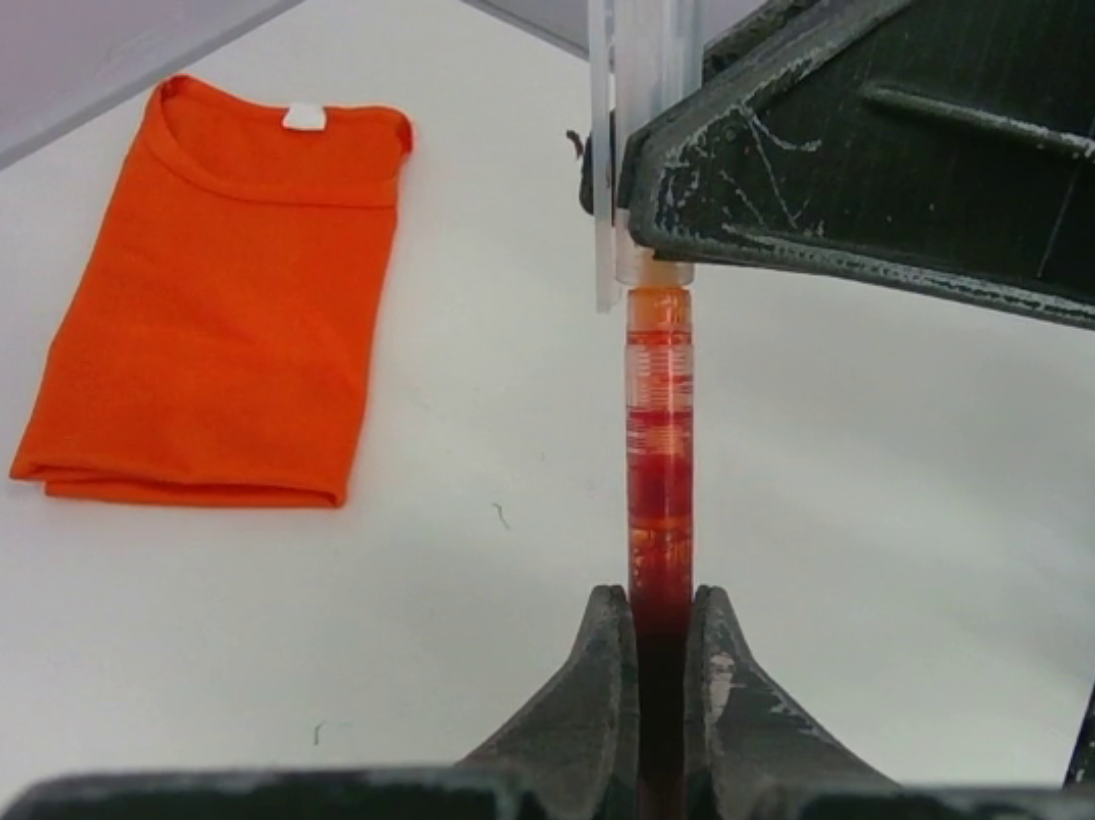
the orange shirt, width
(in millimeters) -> 153
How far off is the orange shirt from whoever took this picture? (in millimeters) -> 446
